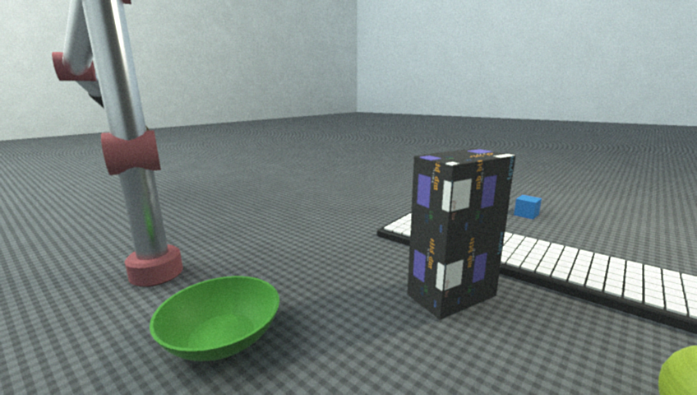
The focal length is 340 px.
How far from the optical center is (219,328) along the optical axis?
0.375 meters

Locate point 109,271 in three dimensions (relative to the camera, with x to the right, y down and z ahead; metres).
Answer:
(-0.353, 0.110, 0.504)

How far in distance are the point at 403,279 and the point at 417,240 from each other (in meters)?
0.096

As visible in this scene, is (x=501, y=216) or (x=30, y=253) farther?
(x=30, y=253)

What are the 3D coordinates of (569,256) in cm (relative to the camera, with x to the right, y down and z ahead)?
(32.5, 8.7, 50.3)

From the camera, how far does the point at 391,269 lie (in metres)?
0.504

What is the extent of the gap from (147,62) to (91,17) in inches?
95.73

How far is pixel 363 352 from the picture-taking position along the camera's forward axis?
1.131 feet

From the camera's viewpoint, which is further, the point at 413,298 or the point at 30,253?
the point at 30,253

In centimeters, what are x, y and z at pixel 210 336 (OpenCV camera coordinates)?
(-14.7, 14.8, 36.3)

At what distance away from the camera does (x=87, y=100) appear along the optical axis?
2190mm

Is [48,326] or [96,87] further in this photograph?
[96,87]

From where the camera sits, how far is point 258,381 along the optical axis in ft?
1.023

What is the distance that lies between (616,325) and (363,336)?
11.17 inches

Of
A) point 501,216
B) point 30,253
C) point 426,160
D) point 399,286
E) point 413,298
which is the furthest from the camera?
point 30,253

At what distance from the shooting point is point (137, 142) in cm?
42.2

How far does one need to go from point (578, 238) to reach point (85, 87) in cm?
98.7

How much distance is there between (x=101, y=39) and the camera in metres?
0.389

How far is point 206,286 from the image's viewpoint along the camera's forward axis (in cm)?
40.5

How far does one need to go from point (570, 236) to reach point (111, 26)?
753 millimetres

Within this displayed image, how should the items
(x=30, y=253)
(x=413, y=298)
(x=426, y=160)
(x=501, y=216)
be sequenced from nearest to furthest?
(x=426, y=160)
(x=501, y=216)
(x=413, y=298)
(x=30, y=253)

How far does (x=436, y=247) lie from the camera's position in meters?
0.376

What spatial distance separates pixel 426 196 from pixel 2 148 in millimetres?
2184
